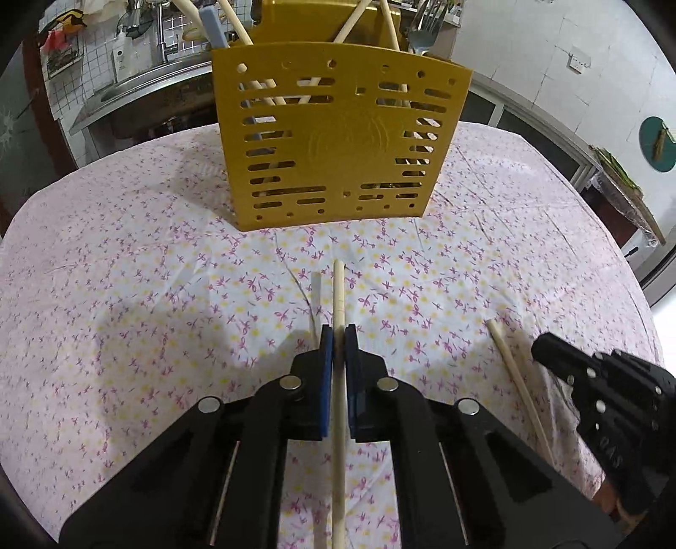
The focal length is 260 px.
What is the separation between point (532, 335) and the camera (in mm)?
154

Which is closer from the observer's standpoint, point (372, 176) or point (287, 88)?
point (287, 88)

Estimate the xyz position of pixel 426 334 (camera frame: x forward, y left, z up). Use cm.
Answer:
(15.0, -5.4, -4.0)

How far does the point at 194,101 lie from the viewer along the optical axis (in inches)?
24.70

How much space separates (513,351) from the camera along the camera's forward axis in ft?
0.479

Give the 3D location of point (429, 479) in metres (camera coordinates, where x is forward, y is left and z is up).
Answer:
(0.041, -0.020, -0.047)

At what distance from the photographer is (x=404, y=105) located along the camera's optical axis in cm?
13.0

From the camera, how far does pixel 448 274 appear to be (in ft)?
0.586

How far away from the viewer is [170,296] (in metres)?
0.144

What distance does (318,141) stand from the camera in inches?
5.49

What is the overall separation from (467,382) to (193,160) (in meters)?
0.306

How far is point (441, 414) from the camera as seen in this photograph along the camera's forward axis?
2.68 inches

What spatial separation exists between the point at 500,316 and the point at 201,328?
200 millimetres

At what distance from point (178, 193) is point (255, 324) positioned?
0.147 m

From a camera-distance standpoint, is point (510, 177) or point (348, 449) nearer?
point (348, 449)

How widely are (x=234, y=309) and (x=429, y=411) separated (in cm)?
12.1

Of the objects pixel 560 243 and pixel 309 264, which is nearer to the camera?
pixel 309 264

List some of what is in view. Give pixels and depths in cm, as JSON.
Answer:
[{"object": "yellow utensil holder", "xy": [338, 143], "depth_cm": 14.3}]
